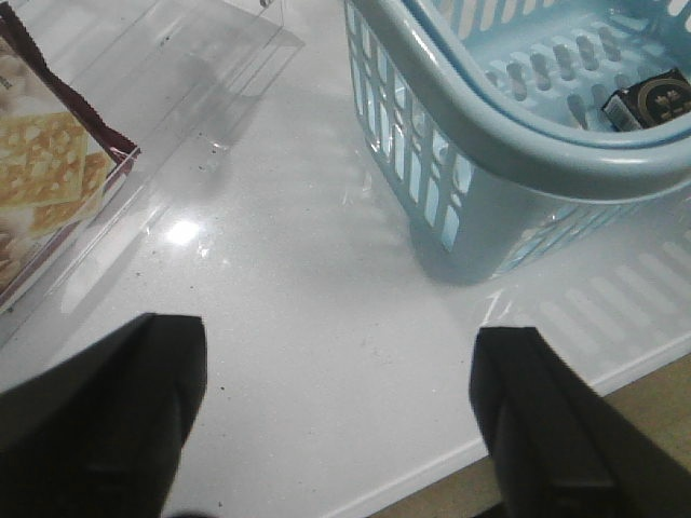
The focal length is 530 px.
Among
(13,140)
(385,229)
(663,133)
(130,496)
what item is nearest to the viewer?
(130,496)

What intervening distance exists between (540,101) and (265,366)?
276 millimetres

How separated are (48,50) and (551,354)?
0.469m

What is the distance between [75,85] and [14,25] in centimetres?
14.1

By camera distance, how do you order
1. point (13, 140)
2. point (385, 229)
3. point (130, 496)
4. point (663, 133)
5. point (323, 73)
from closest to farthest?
1. point (130, 496)
2. point (663, 133)
3. point (13, 140)
4. point (385, 229)
5. point (323, 73)

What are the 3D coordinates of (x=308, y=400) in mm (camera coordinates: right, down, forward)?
(-22, 97, 310)

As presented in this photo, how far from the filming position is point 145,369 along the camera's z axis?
9.3cm

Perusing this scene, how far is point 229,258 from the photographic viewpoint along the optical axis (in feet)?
1.152

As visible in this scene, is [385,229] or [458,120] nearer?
[458,120]

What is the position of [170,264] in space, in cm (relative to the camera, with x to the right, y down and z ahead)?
(-11.6, 2.0, 34.9)

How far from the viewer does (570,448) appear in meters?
0.075

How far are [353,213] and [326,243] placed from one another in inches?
1.16

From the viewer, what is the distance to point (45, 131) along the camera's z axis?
0.999 feet

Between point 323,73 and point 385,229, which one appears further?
point 323,73

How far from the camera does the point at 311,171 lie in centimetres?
38.2

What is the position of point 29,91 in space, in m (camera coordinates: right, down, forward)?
(-0.173, -0.079, 0.292)

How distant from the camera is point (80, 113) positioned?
0.324 meters

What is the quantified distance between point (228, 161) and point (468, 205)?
0.199 meters

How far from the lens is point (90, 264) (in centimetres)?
34.8

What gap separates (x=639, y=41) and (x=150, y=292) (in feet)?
1.363

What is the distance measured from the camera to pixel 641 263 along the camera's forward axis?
0.349m

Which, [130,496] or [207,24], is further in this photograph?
[207,24]

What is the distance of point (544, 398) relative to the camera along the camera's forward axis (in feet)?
0.284
